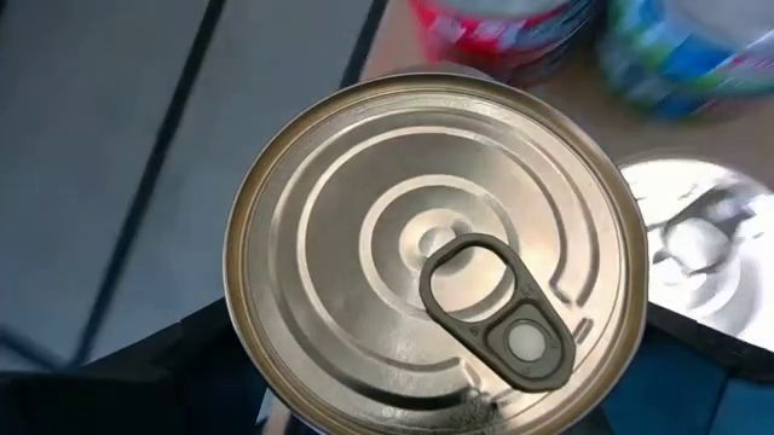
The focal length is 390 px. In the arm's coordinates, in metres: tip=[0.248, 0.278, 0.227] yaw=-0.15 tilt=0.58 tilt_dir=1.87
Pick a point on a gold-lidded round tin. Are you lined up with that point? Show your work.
Gold-lidded round tin: at (431, 157)
Spot straight below the gripper: (426, 289)
Gap right in the image ≈ 0.007 m
Gap up in the image ≈ 0.028 m
Image right, in the arm's axes = (cos(yaw), sin(yaw)) = (cos(-0.15), sin(-0.15)) = (0.989, -0.149)
Image up, in the arm's axes = (-sin(yaw), cos(yaw)) = (0.149, 0.989)
Move = gap right × image right + gap up × image up = 0.007 × (0.989, -0.149) + 0.028 × (0.149, 0.989) = (0.011, 0.027) m
New position = tip + move = (0.248, 0.278) + (0.011, 0.027) = (0.259, 0.305) m
Length of the move = √(0.011² + 0.027²) = 0.029 m
Lined up (within 0.02 m)? 0.029 ≥ 0.02, so no
